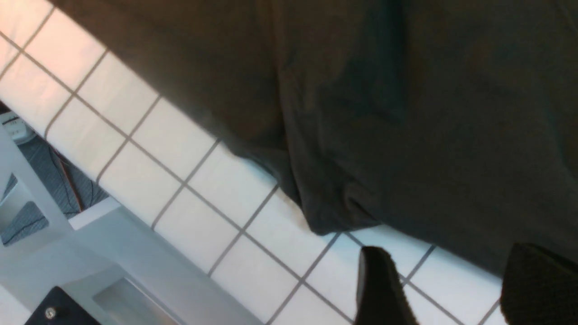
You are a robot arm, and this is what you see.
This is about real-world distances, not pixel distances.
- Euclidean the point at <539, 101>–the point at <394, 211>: 4.3 inches.
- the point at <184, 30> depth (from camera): 10.6 inches.
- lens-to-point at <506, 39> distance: 9.8 inches.
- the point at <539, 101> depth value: 9.6 inches.
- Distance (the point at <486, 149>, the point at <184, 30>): 8.0 inches.
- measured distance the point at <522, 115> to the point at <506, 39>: 1.9 inches.
